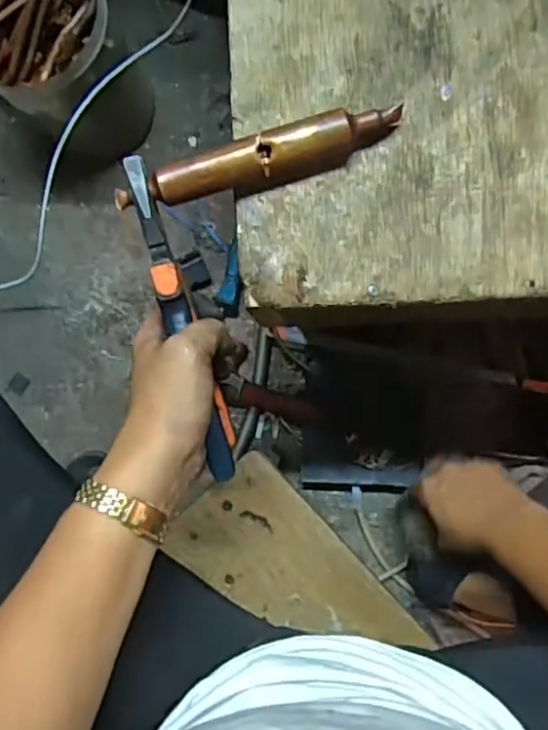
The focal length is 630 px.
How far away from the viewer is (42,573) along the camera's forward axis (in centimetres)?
30.2

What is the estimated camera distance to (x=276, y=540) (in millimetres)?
518

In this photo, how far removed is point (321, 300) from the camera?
0.369m

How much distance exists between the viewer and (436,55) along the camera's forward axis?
370mm

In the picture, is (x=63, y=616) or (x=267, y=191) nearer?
(x=63, y=616)

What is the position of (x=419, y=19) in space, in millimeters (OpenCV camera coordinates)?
(86, -204, 371)

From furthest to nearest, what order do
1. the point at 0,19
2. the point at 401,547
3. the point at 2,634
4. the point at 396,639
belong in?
the point at 401,547, the point at 0,19, the point at 396,639, the point at 2,634

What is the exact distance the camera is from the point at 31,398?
70.7 cm

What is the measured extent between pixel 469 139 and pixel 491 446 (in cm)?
34.9

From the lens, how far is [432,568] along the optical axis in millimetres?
581

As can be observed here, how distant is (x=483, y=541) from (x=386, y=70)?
1.097 feet

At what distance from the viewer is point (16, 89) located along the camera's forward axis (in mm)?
580

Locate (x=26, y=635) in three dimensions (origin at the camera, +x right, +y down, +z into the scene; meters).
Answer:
(-0.112, 0.122, 0.285)

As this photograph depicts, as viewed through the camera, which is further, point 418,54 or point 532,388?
point 532,388

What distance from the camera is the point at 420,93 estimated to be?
1.211ft

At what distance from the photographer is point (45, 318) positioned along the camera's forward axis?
28.22 inches

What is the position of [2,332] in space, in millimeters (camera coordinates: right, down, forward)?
(-308, -37, 720)

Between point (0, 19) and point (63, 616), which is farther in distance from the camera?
point (0, 19)

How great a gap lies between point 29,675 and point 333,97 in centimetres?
34.2

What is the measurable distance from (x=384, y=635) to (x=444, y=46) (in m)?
0.434

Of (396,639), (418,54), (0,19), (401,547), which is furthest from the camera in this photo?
(401,547)

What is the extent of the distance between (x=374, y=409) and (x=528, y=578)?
267 mm

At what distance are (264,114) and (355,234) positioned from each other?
90mm
